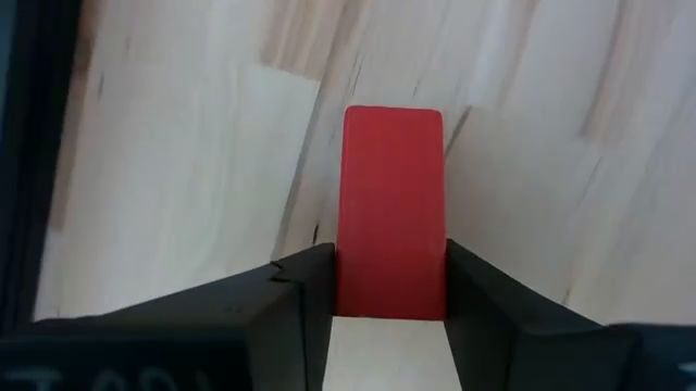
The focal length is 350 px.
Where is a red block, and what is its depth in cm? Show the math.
Pixel: (393, 163)
Edges: (391, 108), (391, 317)
Apparent span = 317 − 108 = 209 px
Physical span ≈ 5.7 cm
Distance from the camera = focal length × physical span ÷ apparent span = 350 × 5.7 ÷ 209 = 9.5 cm
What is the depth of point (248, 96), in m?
0.109
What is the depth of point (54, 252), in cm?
13.5
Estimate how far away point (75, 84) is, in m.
0.121
